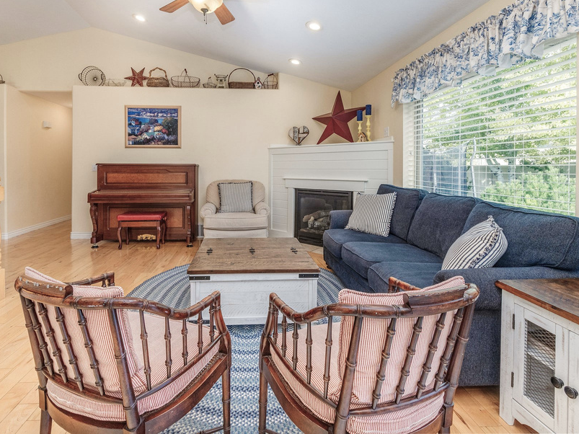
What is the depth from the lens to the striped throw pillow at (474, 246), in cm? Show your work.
Edges: (442, 269), (498, 225)
Actual span across the line of sight ≈ 37.3 cm
Span in pixels = √((498 − 442)² + (269 − 225)²) = 71 px
Focal length ≈ 320 px
Distance from the camera = focal length × actual span ÷ span in pixels = 320 × 37.3 ÷ 71 = 168.1 cm
